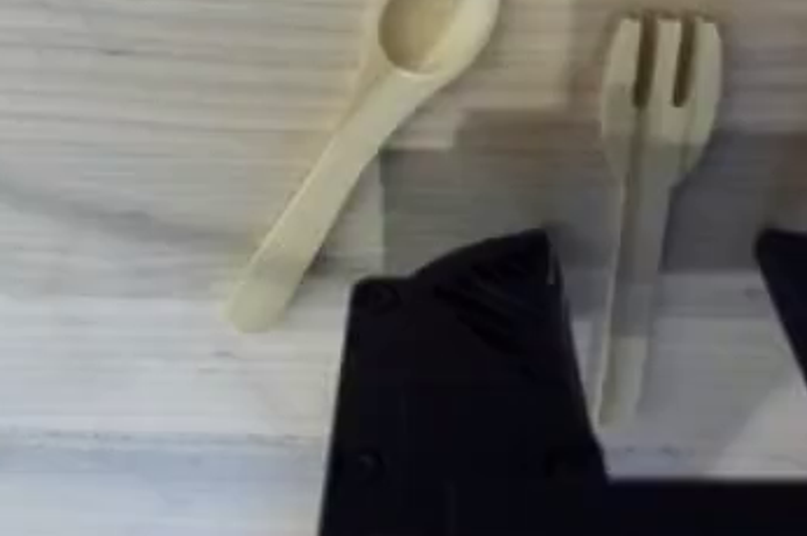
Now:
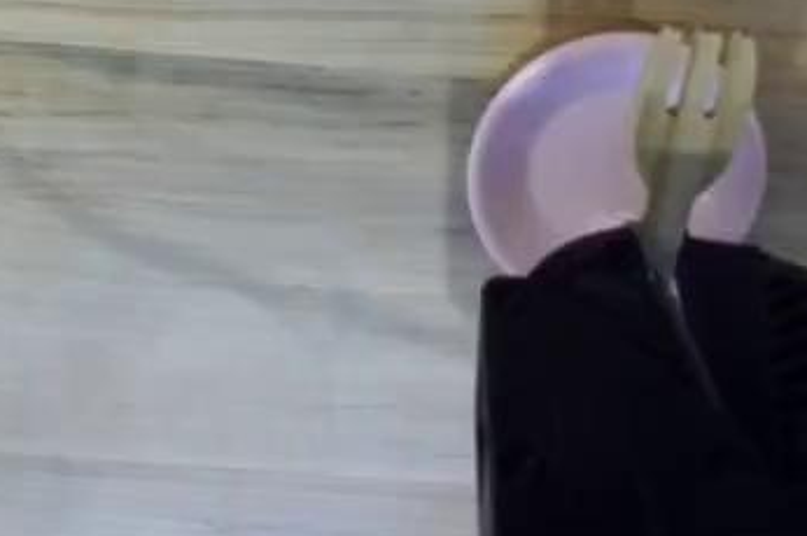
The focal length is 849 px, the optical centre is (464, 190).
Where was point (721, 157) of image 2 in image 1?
moved
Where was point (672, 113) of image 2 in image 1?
moved
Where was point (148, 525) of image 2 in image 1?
out of view
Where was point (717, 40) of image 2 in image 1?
moved
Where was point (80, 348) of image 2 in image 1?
out of view
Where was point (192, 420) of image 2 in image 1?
out of view
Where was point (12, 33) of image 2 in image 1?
out of view
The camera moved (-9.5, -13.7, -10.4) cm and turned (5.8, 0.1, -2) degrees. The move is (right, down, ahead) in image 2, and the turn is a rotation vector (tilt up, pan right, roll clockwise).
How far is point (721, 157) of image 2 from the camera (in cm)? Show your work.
Same point in image 1: it moved, so can't triangulate
Depth: about 19.9 cm
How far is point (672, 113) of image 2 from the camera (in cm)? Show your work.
Same point in image 1: it moved, so can't triangulate
Depth: about 19.8 cm
